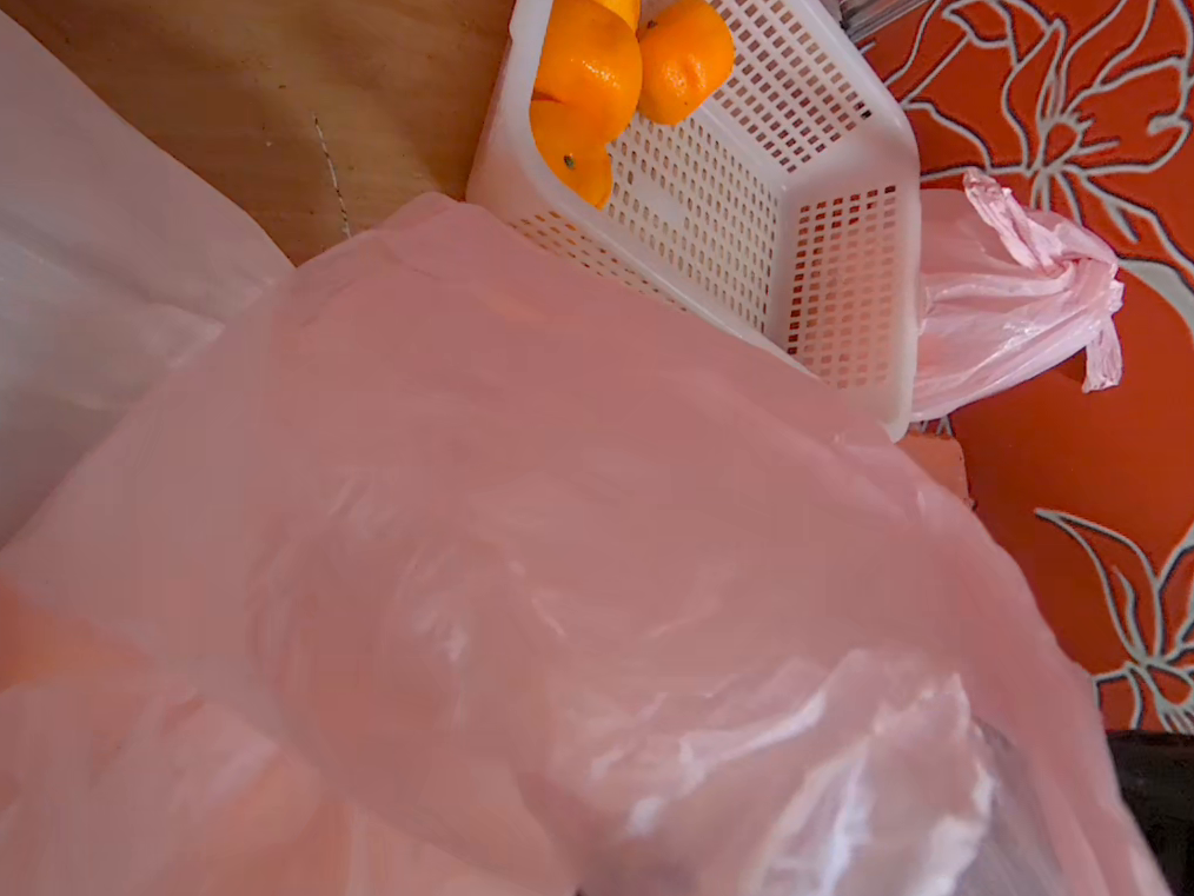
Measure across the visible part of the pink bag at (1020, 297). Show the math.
True size ≈ 14.5 cm
Endpoints: (923, 294), (1121, 302)
Apparent size = √((1121 − 923)² + (302 − 294)²) = 198 px
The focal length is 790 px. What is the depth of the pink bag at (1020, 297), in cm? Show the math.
Distance from the camera = focal length × true size ÷ apparent size = 790 × 14.5 ÷ 198 = 57.9 cm
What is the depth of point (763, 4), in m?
0.54
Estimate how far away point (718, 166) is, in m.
0.61
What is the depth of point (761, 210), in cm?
64.4
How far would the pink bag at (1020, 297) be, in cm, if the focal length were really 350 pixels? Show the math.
Distance from the camera = focal length × true size ÷ apparent size = 350 × 14.5 ÷ 198 = 25.6 cm
